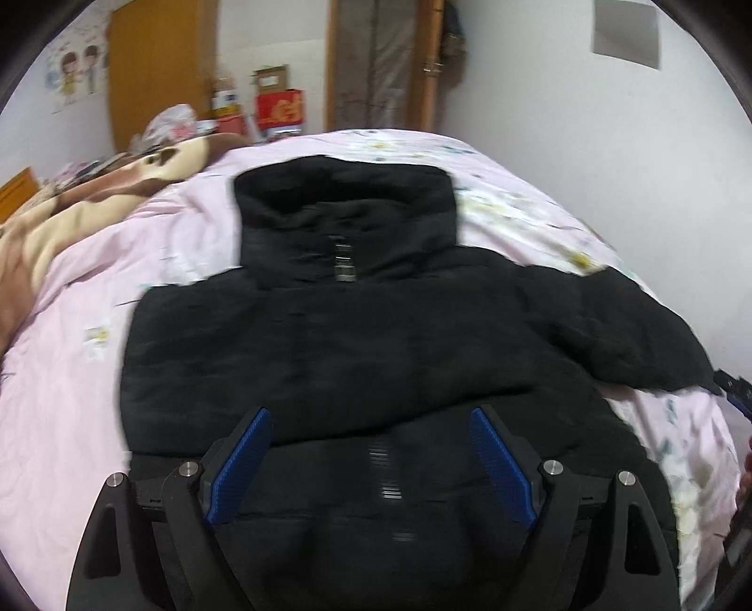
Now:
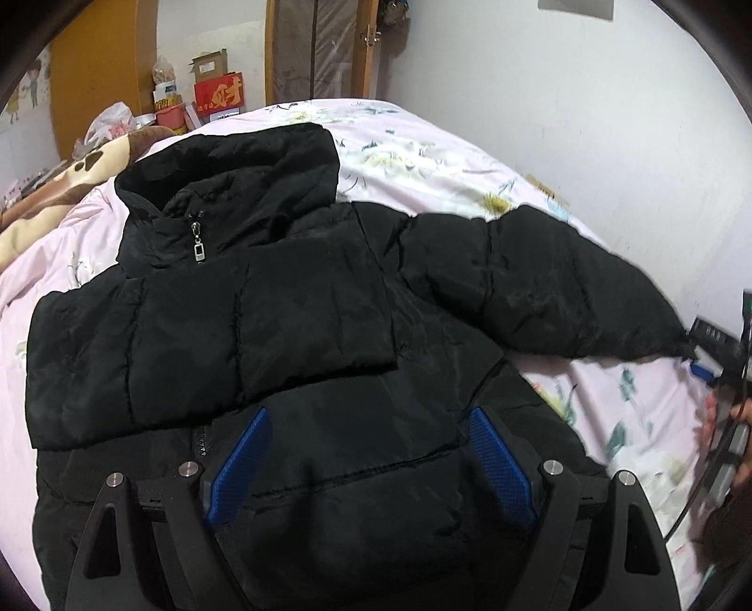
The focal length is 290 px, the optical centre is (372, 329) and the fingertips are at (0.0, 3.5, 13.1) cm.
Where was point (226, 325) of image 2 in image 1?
[410, 347]
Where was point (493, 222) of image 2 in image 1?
[585, 278]
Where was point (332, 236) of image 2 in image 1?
[470, 278]
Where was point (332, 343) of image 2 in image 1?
[497, 369]
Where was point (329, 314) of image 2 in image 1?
[493, 345]
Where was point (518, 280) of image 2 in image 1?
[609, 329]
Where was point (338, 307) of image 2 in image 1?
[498, 341]
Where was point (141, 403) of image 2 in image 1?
[320, 413]
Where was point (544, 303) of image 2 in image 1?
[624, 348]
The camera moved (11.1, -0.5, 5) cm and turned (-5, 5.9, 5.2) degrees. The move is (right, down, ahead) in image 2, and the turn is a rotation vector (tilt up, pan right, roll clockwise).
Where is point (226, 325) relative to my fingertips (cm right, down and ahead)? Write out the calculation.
Match in image 1: (410, 347)
Lens distortion: too large to triangulate
Estimated depth ≈ 18.9 cm
Right of the camera ≈ -10.4 cm
Down from the camera ≈ -0.3 cm
Offset = (right, down, depth) − fingertips = (-10.4, -0.3, 18.9) − (0.0, 3.5, 13.1) = (-10.4, -3.8, 5.8) cm
Between the fingers? no
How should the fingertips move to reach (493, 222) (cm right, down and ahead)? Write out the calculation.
Match in image 1: (585, 278)
Lens distortion: too large to triangulate
Estimated depth ≈ 27.8 cm
Right of the camera ≈ 13.0 cm
Down from the camera ≈ -11.5 cm
Offset = (right, down, depth) − fingertips = (13.0, -11.5, 27.8) − (0.0, 3.5, 13.1) = (13.0, -15.0, 14.7) cm
Between the fingers? no
